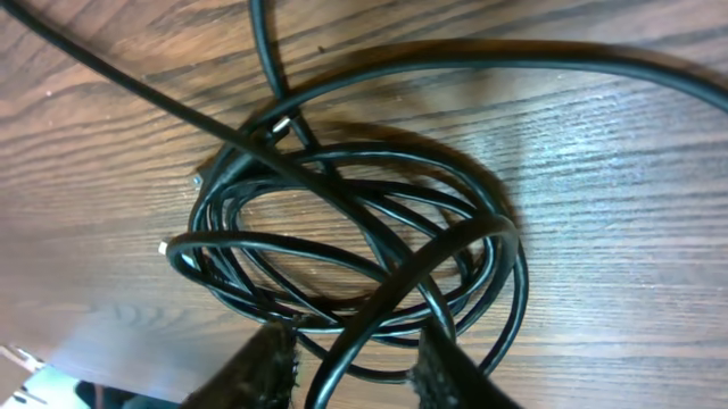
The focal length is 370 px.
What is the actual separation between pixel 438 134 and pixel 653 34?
0.176 feet

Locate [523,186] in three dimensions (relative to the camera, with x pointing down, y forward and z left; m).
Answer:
(-0.005, 0.115, -0.051)

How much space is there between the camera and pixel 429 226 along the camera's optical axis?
126 millimetres

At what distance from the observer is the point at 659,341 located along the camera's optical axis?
0.144 metres

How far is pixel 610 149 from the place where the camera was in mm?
99

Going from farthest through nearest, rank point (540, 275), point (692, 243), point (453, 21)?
point (540, 275) > point (692, 243) > point (453, 21)

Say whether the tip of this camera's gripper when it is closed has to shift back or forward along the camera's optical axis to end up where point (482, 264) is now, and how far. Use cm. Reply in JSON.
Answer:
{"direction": "forward", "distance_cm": 4.0}

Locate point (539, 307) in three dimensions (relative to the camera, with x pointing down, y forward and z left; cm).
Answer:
(4.3, 15.1, -7.4)

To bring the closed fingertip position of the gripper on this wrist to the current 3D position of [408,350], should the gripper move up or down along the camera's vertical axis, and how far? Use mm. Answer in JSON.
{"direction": "down", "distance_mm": 49}

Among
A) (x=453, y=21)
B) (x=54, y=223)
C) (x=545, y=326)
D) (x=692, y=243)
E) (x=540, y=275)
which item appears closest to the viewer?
(x=453, y=21)

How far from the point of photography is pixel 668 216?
0.107 m

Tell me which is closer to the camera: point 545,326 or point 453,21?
point 453,21

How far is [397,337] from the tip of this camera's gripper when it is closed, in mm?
95

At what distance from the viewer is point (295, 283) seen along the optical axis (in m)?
0.196

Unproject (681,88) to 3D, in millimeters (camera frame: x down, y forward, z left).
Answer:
(-26, 82, -72)

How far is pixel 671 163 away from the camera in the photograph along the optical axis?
3.79 inches

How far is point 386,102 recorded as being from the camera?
0.358 feet

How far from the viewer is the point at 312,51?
4.13 inches

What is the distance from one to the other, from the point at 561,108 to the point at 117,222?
225mm

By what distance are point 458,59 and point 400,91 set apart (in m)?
0.019

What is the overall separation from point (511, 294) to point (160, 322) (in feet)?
0.936

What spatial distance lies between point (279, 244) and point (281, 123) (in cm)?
3.8

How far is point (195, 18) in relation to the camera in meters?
0.109

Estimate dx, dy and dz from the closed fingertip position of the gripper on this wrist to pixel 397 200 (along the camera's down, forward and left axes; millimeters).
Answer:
(-36, 38, -13)

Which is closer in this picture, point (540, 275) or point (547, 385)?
point (540, 275)

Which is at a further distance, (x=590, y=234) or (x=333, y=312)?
(x=333, y=312)
